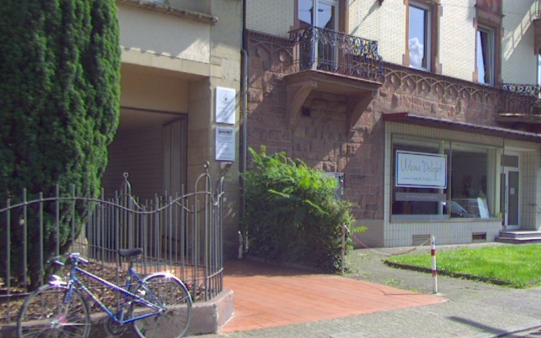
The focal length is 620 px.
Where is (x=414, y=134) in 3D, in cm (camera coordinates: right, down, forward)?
(433, -99, 1856)

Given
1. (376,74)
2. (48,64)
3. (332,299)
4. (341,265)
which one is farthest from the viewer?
(376,74)

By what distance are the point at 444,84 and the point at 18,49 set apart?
1505cm

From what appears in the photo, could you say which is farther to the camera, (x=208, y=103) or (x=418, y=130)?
(x=418, y=130)

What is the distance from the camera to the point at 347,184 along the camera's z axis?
16345 mm

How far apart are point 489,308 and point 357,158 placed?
8.31 meters

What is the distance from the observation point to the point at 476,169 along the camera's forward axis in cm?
2455

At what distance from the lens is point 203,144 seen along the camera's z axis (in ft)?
45.0

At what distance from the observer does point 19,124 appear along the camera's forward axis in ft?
20.0

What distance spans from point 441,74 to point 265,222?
8856mm

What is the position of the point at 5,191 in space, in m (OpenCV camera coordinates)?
(-2.51, 0.21, 6.02)

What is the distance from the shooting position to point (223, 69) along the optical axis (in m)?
13.8

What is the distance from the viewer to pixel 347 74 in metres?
15.1

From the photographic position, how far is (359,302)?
8457 millimetres

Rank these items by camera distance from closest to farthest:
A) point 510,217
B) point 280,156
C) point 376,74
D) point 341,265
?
1. point 341,265
2. point 280,156
3. point 376,74
4. point 510,217

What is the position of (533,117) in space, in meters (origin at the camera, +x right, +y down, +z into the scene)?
(9.01, -1.68, 21.02)

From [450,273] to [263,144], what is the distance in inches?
211

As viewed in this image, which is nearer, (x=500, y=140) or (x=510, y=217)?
(x=500, y=140)

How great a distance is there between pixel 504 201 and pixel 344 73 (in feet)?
37.5

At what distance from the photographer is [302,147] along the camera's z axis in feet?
50.6

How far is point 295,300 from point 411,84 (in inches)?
435

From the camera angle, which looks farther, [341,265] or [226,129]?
[226,129]

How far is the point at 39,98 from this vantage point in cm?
611
